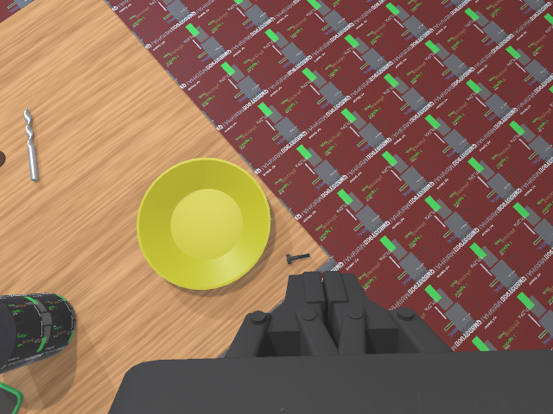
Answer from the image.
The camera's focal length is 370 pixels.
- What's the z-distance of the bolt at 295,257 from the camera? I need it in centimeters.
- approx. 44.3 cm
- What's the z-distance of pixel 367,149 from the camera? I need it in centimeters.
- approx. 128.2 cm
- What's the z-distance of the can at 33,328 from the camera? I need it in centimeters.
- approx. 35.7 cm
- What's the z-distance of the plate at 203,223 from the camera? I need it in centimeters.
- approx. 45.5 cm
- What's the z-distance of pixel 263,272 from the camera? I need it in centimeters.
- approx. 44.8 cm
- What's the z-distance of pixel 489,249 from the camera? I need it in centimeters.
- approx. 121.5 cm
